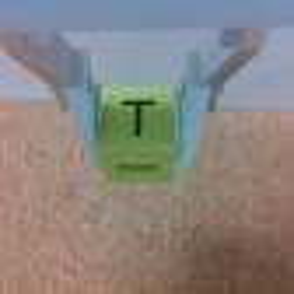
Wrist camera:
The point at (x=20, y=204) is 0 millimetres above the work surface.
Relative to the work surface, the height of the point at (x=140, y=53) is 57 millimetres.
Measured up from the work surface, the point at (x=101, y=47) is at 64 millimetres.
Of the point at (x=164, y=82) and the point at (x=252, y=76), the point at (x=252, y=76) is higher.
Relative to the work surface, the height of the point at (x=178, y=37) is 76 millimetres.
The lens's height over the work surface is 309 millimetres.
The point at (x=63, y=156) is 0 millimetres above the work surface.
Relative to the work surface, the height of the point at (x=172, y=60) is 50 millimetres.
